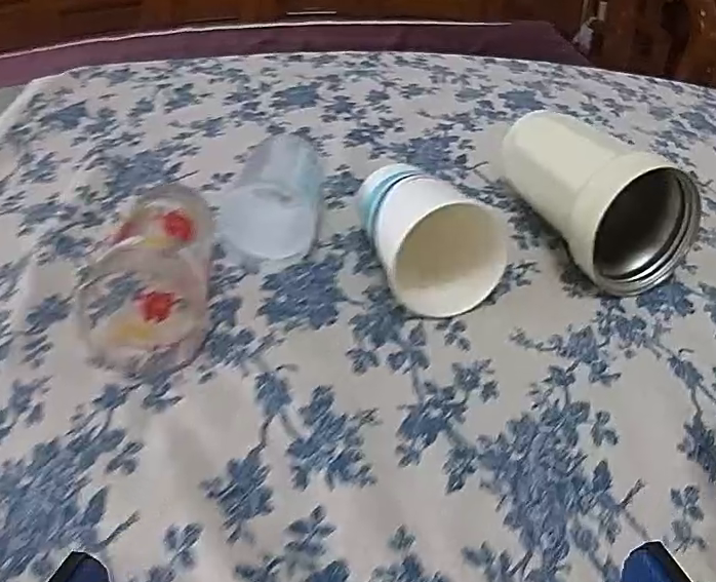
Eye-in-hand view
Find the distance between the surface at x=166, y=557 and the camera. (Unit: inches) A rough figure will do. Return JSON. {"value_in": 9}
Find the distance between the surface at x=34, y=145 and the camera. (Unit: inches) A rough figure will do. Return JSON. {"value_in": 21}
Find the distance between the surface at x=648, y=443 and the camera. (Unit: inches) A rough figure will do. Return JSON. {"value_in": 11}
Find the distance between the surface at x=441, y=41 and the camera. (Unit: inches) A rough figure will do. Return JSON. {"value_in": 46}
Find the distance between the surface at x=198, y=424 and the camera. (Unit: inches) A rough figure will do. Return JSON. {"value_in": 11}
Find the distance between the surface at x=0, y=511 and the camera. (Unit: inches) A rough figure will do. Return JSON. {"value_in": 10}
